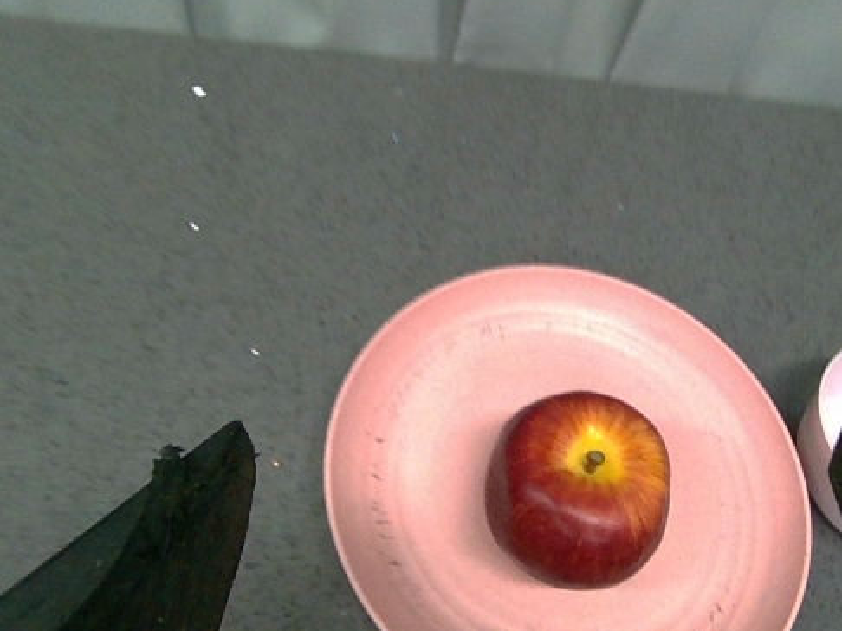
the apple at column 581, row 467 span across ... 7.2 centimeters
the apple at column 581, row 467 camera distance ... 27.0 centimeters
